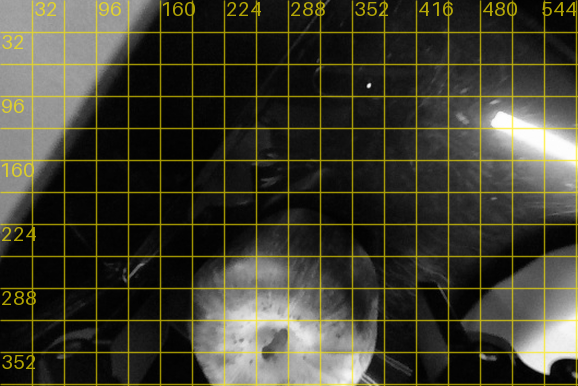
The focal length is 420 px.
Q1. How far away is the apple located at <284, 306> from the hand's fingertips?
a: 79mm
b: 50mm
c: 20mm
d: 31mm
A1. d

